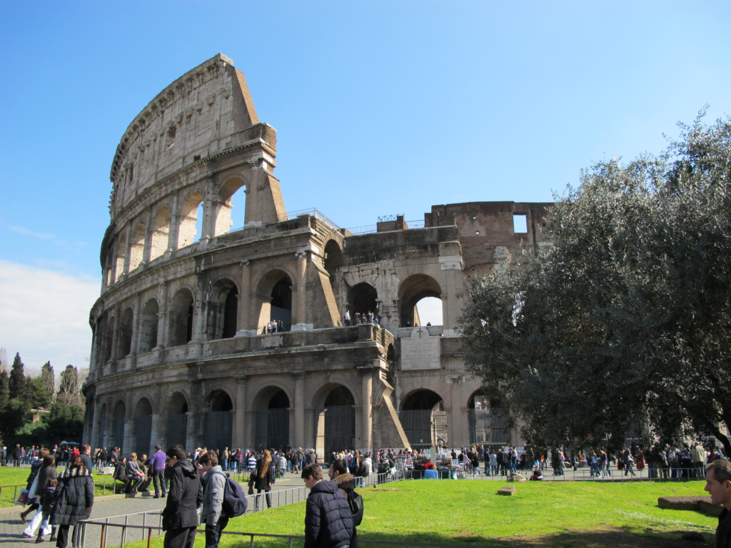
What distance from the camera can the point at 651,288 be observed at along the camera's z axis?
7.50 metres

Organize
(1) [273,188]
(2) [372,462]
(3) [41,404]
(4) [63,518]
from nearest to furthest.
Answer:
(4) [63,518] < (2) [372,462] < (1) [273,188] < (3) [41,404]

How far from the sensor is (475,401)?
2527 cm

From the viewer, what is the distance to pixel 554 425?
26.3 ft

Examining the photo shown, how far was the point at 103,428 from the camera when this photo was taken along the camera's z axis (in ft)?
98.9

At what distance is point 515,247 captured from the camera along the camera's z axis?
88.8 feet

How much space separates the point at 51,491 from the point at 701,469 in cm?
1648

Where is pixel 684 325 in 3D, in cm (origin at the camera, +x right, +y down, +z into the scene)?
(398, 65, 738)

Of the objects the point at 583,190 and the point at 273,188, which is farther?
the point at 273,188

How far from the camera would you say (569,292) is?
884 centimetres

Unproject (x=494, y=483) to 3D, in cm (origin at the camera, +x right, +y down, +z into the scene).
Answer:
(333, 542, 1527)

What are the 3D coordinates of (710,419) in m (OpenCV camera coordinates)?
(4.46, 1.89, 7.64)

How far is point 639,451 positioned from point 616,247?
293 centimetres

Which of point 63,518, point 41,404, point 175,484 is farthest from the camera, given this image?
point 41,404

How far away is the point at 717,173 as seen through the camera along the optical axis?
7980 mm

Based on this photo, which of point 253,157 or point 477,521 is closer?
point 477,521

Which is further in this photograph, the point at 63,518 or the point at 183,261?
the point at 183,261

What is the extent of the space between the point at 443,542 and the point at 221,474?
3.54 m

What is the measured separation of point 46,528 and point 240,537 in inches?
117

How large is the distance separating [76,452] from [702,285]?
41.4 ft

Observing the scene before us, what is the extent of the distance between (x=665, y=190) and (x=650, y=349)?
2842 millimetres

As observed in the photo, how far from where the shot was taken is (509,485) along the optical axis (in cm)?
1362

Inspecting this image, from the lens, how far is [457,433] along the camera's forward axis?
74.9ft
